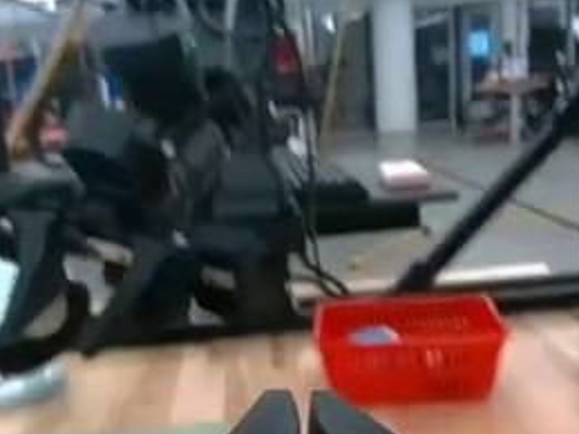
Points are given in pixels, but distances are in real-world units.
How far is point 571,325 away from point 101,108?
0.60 meters

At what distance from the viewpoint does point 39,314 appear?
42.0 centimetres

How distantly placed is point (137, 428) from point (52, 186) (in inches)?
10.52

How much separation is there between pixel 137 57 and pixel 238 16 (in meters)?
0.21

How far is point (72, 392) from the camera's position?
0.71m

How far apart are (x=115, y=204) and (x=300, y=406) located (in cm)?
28.9

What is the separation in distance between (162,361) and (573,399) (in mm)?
416

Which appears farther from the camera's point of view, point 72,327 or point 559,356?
point 559,356

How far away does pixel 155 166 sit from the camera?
1.444 feet

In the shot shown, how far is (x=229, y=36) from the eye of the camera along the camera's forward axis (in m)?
0.64

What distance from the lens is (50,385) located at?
2.323 feet

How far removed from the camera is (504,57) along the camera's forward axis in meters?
4.24

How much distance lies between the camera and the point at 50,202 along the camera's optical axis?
0.44 metres

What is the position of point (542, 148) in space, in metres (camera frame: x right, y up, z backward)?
(0.274, 0.072, -0.824)

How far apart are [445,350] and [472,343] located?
2.3 centimetres

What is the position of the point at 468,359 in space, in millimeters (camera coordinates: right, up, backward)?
(154, -124, -632)

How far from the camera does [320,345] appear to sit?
0.64 metres

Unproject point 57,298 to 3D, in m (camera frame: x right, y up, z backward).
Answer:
(-0.141, -0.049, -0.427)

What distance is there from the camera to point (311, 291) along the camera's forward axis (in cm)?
88.0
